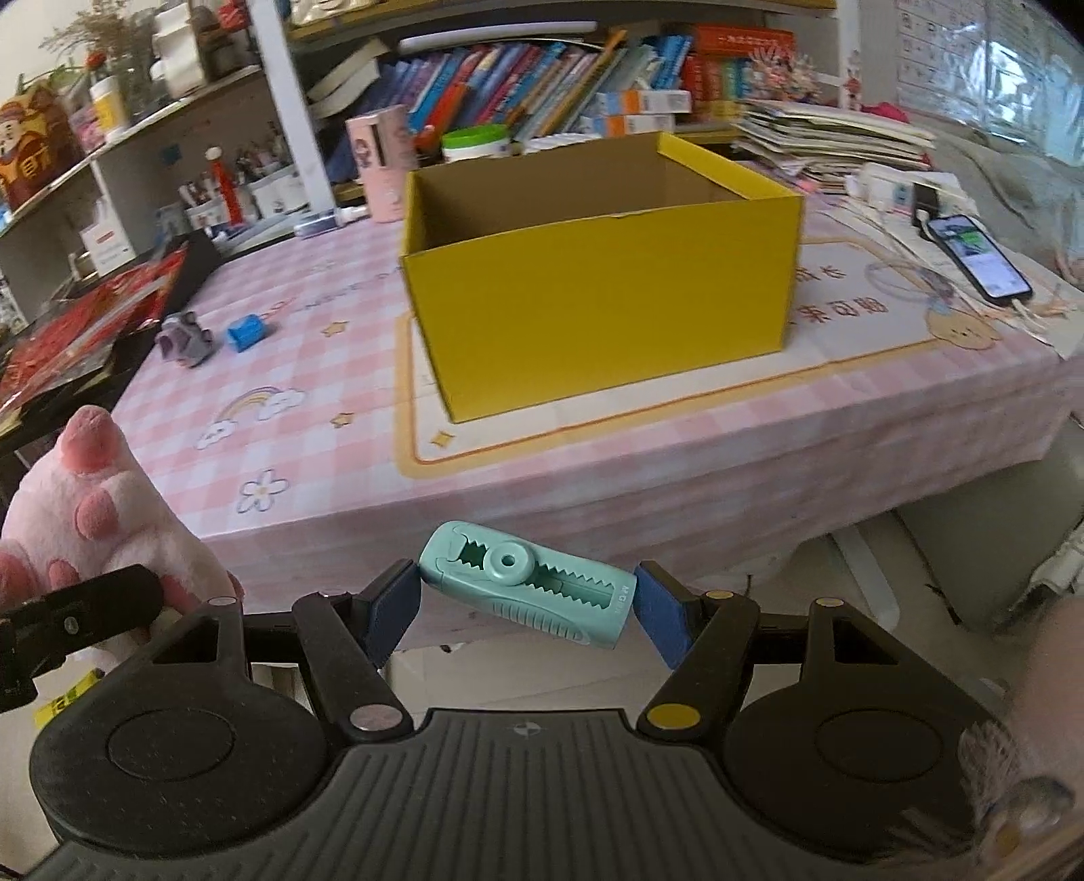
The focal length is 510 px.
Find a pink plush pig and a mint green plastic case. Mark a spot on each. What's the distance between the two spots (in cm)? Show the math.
Pink plush pig: at (95, 478), depth: about 12.3 cm
Mint green plastic case: at (562, 594), depth: about 13.2 cm
Offset in the image plane: about 15.5 cm
Depth offset = 13.2 - 12.3 = 0.9 cm
Total distance = sqrt(offset in the image plane^2 + depth offset^2) = sqrt(15.5^2 + 0.9^2) = 15.5 cm
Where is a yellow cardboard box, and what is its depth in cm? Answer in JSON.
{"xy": [600, 264], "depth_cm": 26.5}
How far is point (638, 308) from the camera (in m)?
0.291
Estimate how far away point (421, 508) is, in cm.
29.8
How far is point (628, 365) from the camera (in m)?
0.321
